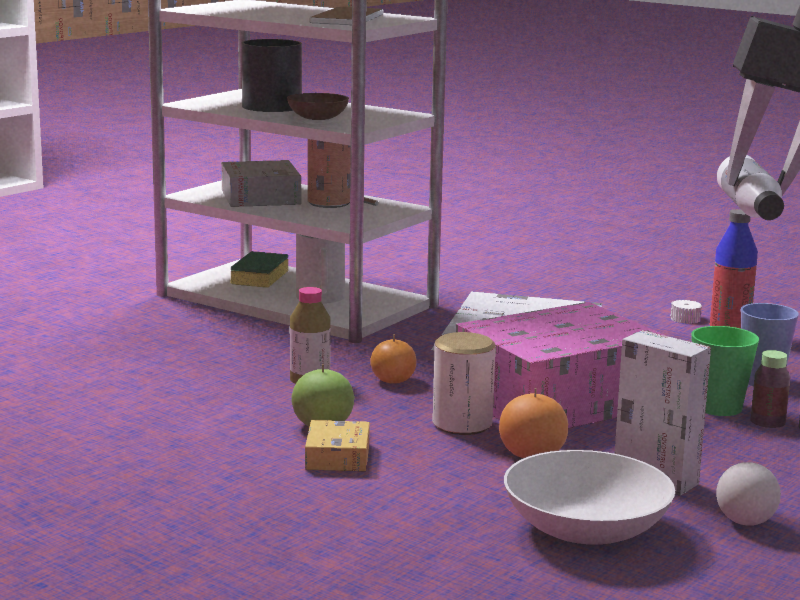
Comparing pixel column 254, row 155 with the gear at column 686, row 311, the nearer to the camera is the gear at column 686, row 311.
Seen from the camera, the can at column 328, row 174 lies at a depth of 7.3 ft.
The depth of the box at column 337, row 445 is 5.6 ft.
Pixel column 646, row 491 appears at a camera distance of 5.2 ft.
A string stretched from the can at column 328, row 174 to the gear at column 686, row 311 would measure 1.9 ft.
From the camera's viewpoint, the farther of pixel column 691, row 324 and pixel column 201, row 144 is pixel column 201, row 144.
